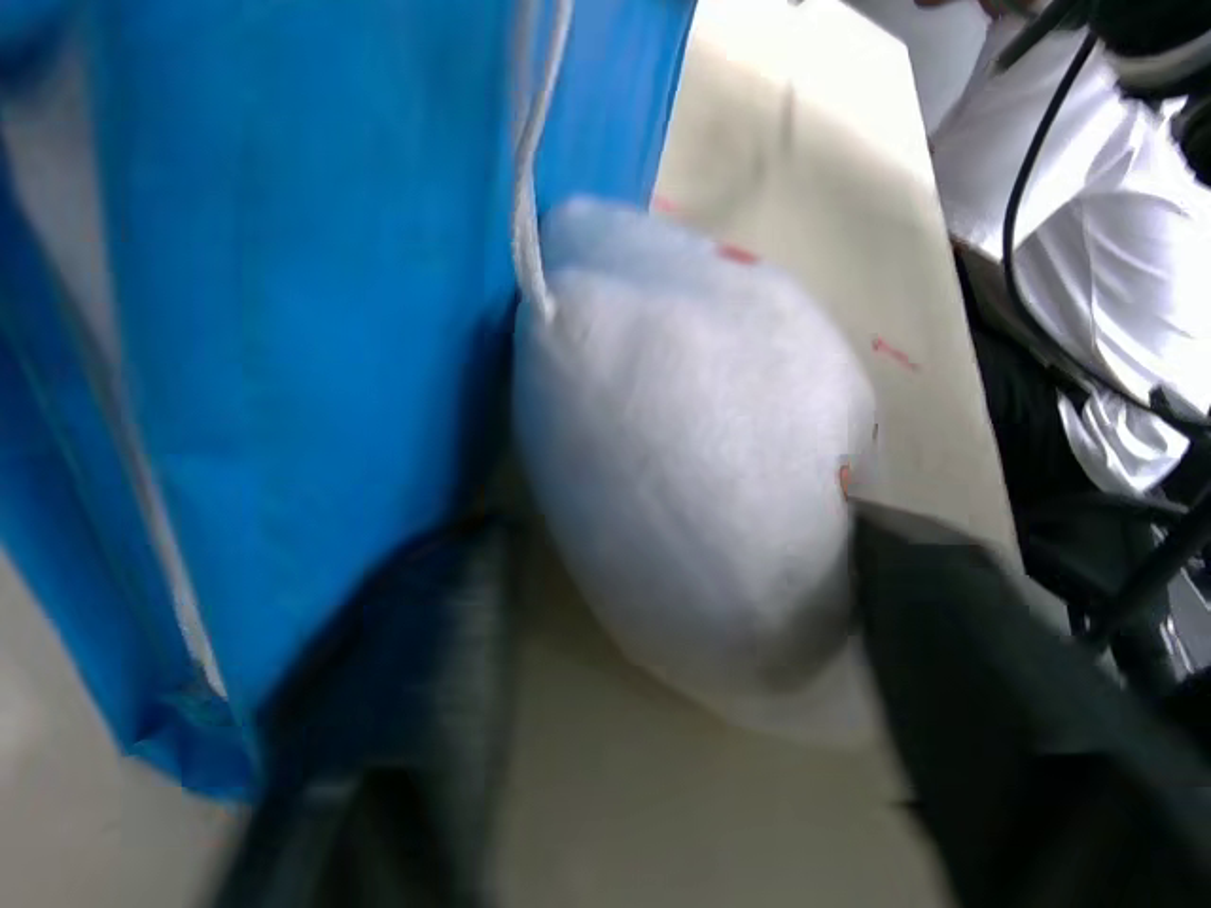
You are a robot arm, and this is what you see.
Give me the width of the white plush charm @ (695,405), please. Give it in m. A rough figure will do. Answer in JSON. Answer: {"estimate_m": 0.04}
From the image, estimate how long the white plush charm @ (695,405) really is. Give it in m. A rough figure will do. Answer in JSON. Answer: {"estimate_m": 0.05}
